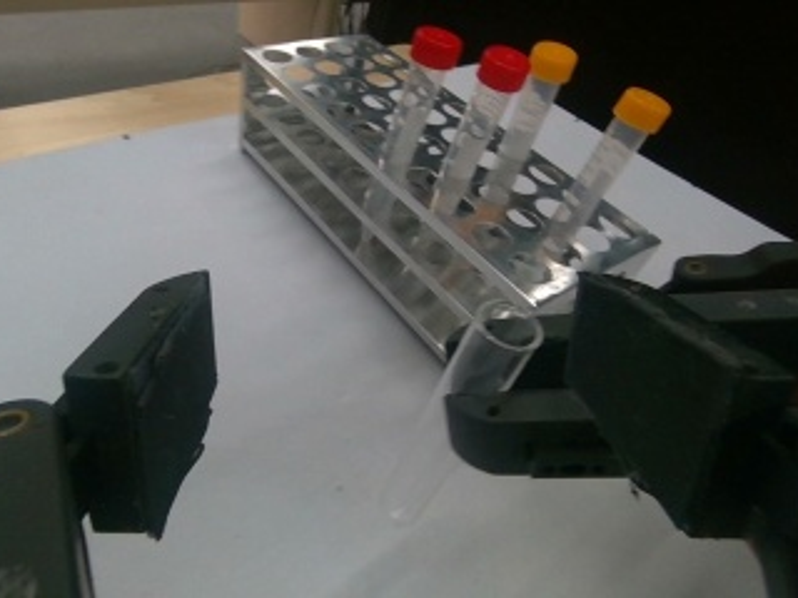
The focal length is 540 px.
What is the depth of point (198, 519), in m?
0.209
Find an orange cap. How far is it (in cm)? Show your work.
Location: (642, 108)
Edges: (621, 99), (664, 120)
Apparent size = √((664 − 621)² + (120 − 99)²) = 48 px
Actual size ≈ 2.0 cm
Depth = focal length × actual size ÷ apparent size = 540 × 2.0 ÷ 48 = 22.5 cm
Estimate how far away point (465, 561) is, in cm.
21.5
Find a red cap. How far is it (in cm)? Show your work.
Location: (437, 43)
Edges: (412, 47), (460, 47)
Apparent size = 460 − 412 = 48 px
Actual size ≈ 2.0 cm
Depth = focal length × actual size ÷ apparent size = 540 × 2.0 ÷ 48 = 22.5 cm
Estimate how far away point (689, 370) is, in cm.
7.1
